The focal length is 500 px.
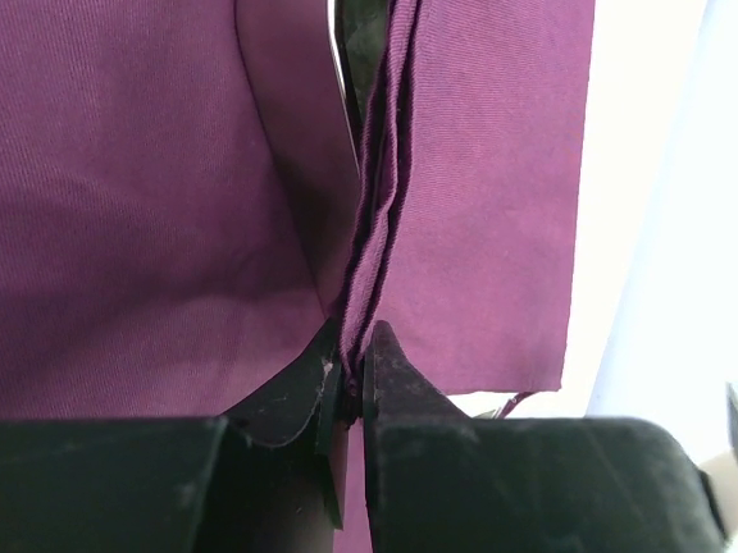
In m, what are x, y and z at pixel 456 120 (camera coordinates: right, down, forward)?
(0.029, -0.052, 0.167)

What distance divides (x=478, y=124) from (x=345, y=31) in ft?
0.224

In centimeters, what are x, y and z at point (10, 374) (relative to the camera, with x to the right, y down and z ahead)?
(-8.3, 2.3, 11.7)

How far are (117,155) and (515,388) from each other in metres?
0.208

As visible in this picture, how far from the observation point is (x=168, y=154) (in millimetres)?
133

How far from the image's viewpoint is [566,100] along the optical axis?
222 mm

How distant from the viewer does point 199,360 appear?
157 mm

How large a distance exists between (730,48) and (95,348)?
0.860 meters

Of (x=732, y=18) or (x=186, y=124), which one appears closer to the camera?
(x=186, y=124)

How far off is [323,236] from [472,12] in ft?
0.275

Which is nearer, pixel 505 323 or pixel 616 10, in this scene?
pixel 505 323

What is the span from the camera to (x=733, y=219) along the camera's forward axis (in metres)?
0.676

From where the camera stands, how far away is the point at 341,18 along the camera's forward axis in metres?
0.123

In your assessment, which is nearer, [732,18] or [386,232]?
[386,232]

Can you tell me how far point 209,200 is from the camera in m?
0.146

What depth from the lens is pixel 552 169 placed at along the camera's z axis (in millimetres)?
230

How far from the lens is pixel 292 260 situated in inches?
7.04

